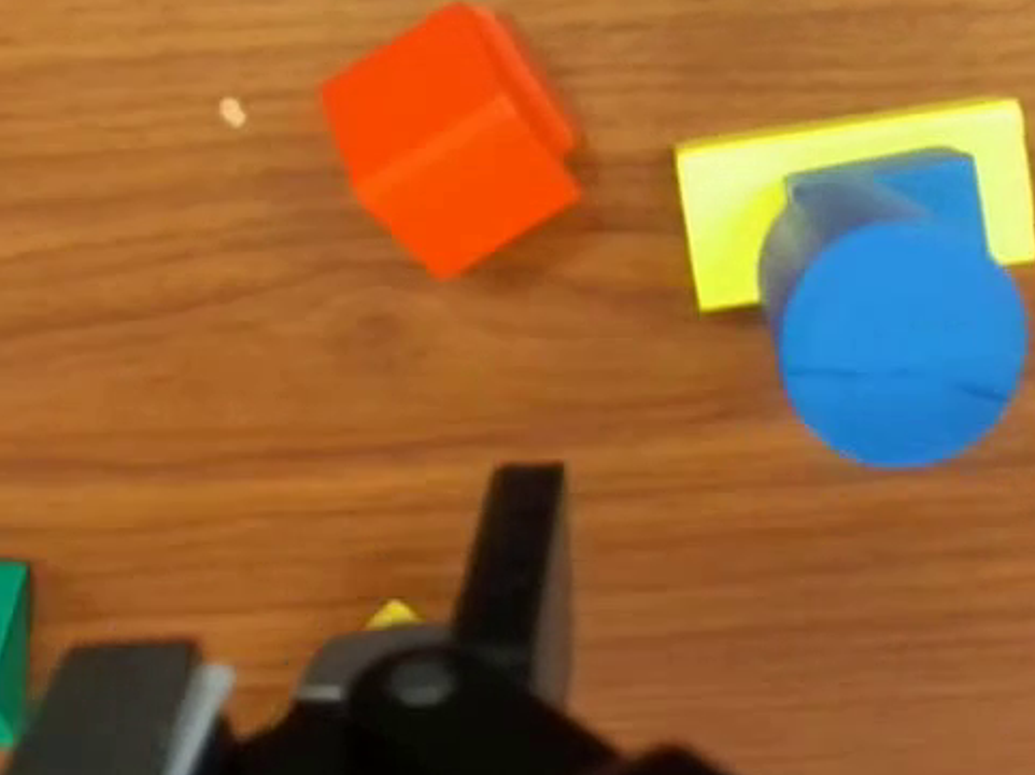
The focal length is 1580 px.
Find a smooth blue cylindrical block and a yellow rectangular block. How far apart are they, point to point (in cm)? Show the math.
Smooth blue cylindrical block: at (894, 302), depth ≈ 23.6 cm
Yellow rectangular block: at (741, 162), depth ≈ 28.0 cm
Offset in the image plane ≈ 3.5 cm
Depth offset = 28.0 − 23.6 = 4.4 cm
Straight-line distance = √(offset in the image plane² + depth offset²) = √(3.5² + 4.4²) = 5.6 cm
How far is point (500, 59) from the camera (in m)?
0.269
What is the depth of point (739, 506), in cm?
32.3
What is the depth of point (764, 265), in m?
0.268
